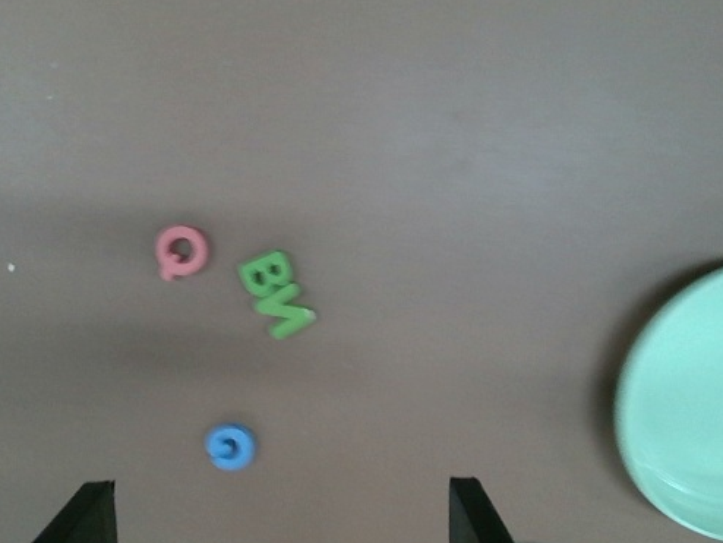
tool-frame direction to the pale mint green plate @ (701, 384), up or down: Down.
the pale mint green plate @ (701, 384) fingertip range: 0.35 metres.
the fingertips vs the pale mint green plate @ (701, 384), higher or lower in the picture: Lower.
